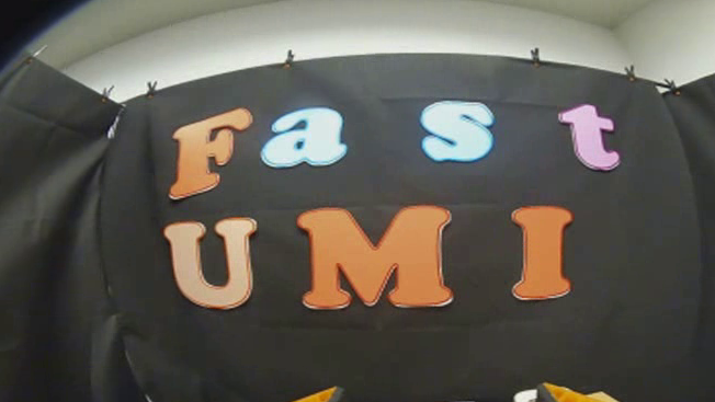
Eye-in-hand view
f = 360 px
### The surface at x=287, y=391 or the surface at x=484, y=16, which one's closer?
The surface at x=287, y=391.

### Between the surface at x=233, y=61 and the surface at x=480, y=147, which is further from where the shot was taken?
The surface at x=233, y=61.

### the surface at x=649, y=88 vs the surface at x=270, y=31, which is further away
The surface at x=270, y=31.

### What's the camera's distance to the surface at x=188, y=144? (in mm) No need to be exact.
995 mm.

